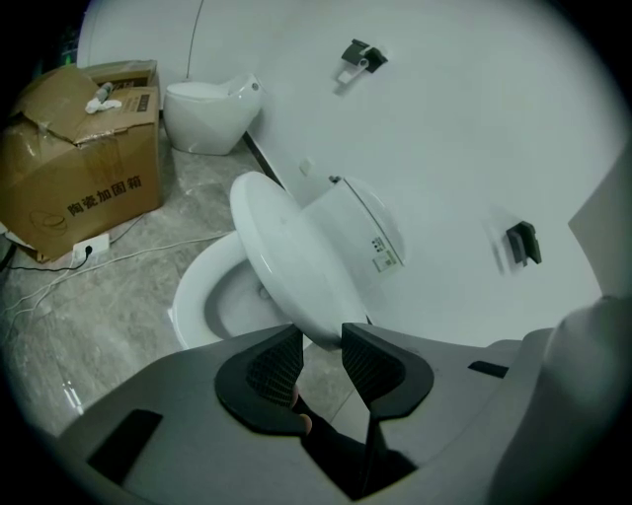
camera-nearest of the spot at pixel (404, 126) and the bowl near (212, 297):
The bowl near (212, 297)
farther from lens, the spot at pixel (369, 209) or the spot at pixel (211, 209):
The spot at pixel (211, 209)
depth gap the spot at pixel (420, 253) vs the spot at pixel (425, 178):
0.119 m
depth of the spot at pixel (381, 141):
0.585 m
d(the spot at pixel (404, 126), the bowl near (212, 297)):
0.941 m
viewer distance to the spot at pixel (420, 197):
0.578 m
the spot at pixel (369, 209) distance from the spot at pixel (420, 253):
0.404 m
